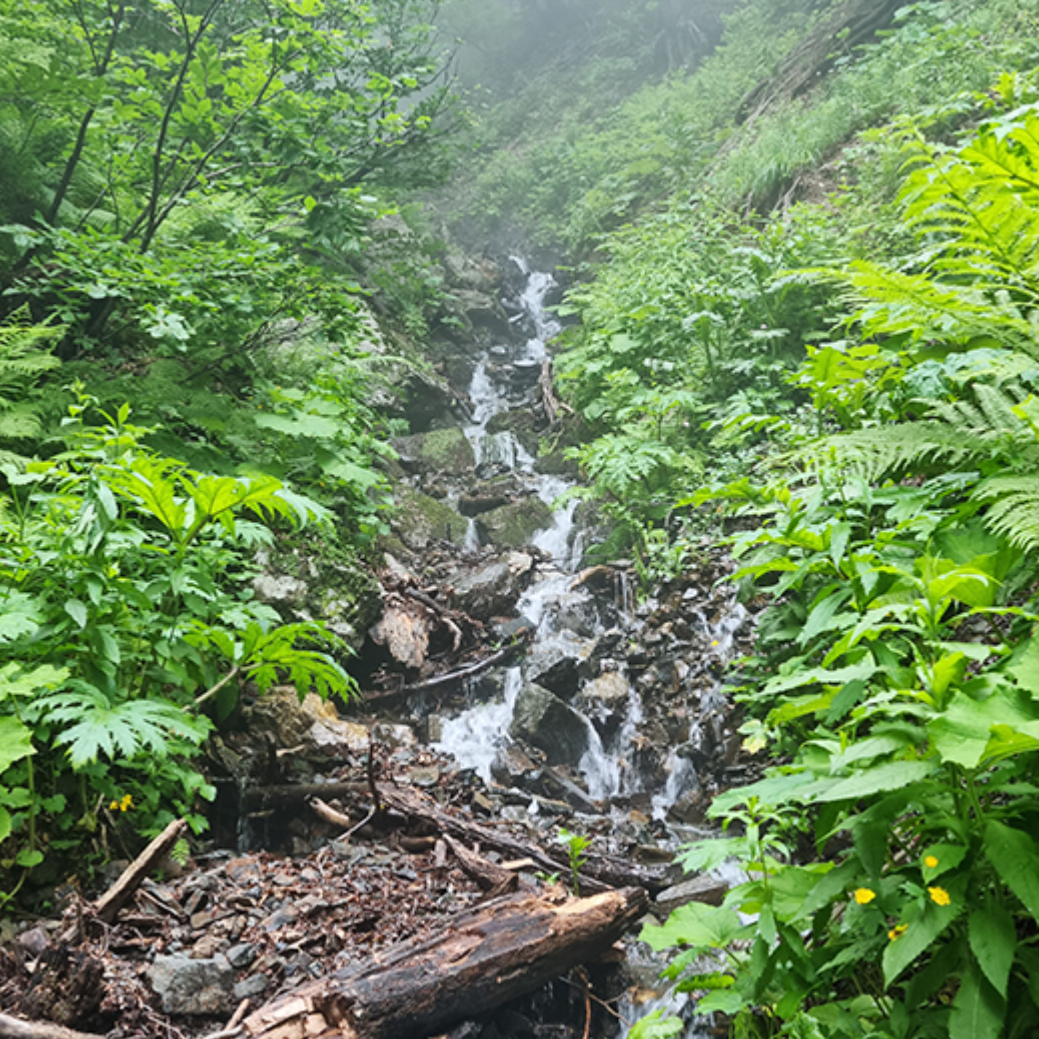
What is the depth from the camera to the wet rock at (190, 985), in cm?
312.1
